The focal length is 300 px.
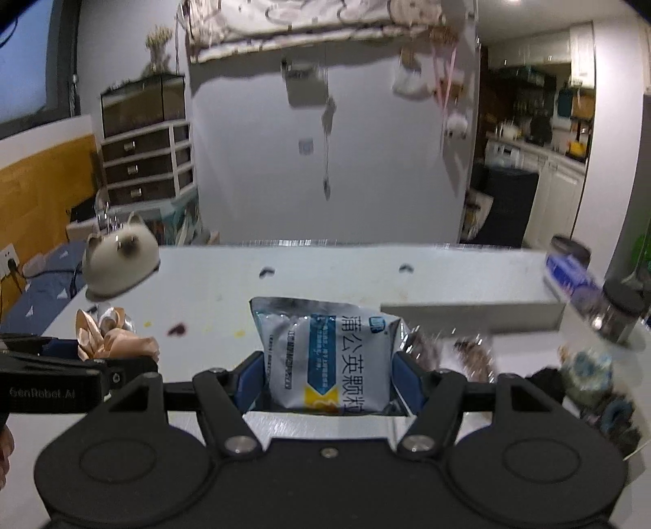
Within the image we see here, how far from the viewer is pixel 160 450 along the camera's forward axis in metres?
0.05

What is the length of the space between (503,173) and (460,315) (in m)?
1.09

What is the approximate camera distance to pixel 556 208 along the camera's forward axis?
5.687 feet

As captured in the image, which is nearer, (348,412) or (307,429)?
(348,412)

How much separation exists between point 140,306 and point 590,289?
809mm

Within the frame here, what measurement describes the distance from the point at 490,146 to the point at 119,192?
312.8 centimetres

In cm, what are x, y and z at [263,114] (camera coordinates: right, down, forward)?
(-26.3, -64.2, 100.9)

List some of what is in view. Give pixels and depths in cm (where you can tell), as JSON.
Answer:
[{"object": "dark-lidded jar", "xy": [618, 313]}, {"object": "blue box", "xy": [569, 276], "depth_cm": 43.2}]

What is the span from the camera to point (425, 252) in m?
0.60

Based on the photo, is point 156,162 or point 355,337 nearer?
point 355,337

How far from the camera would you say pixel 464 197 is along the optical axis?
1174mm

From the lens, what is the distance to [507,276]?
0.53 m

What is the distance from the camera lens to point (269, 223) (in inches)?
49.22

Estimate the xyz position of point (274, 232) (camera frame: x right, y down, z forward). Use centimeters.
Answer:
(-24.6, -21.3, 127.2)

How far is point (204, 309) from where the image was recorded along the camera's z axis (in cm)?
45.0

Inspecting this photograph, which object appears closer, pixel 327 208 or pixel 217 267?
pixel 217 267

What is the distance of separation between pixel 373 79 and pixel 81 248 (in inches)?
47.11

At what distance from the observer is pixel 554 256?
1.616 feet
